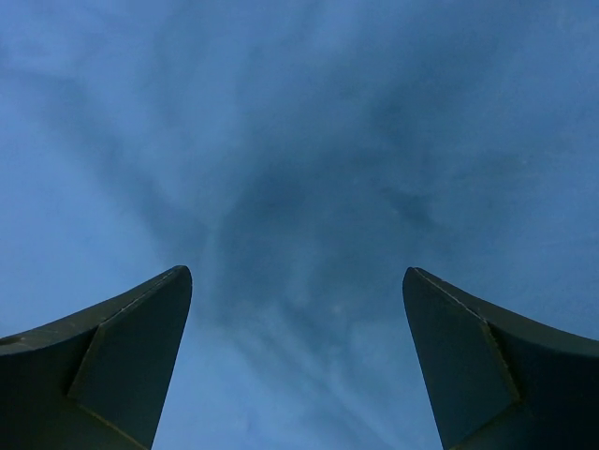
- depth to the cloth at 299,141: 16.6 centimeters.
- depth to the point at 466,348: 9.2 centimeters.
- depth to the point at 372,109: 16.3 centimeters.
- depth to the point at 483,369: 8.3 centimeters.
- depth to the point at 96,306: 10.1 centimeters.
